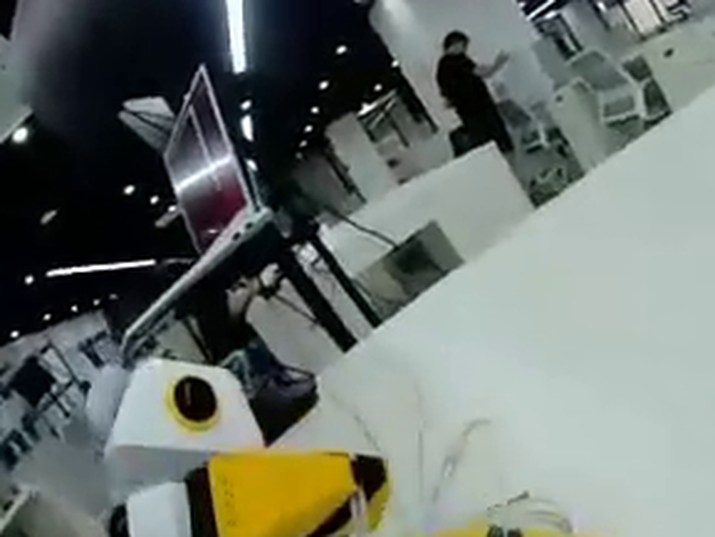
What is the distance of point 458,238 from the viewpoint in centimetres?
201.9

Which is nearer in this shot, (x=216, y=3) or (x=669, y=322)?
(x=669, y=322)

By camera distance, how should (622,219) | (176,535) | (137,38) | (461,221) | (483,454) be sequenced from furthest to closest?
(137,38), (461,221), (622,219), (483,454), (176,535)

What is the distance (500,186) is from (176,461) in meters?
1.979

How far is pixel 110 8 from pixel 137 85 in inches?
42.40

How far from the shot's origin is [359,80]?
529.1 centimetres

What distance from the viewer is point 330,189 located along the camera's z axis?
5468 millimetres

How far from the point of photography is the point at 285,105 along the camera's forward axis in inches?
214.57

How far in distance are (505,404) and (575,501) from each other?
0.094 metres

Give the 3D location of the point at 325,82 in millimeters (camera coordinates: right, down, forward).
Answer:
(-421, -1959, 5361)

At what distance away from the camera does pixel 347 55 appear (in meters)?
5.285

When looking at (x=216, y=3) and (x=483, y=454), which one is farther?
(x=216, y=3)

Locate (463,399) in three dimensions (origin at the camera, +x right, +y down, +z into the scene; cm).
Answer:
(6.0, 7.5, 29.0)

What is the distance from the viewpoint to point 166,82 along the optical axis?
421.5 cm

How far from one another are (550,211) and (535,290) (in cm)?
20.7

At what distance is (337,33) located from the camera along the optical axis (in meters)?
5.204

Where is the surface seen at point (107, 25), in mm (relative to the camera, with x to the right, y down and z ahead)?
(-1820, -1620, 3024)

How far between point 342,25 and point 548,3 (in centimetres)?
211.5

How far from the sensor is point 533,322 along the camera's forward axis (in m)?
0.321

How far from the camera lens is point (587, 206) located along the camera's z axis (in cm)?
47.3

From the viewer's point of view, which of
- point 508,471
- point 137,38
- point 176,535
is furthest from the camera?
point 137,38

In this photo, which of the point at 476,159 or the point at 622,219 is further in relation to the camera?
the point at 476,159

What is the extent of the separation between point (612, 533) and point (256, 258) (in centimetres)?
73.2
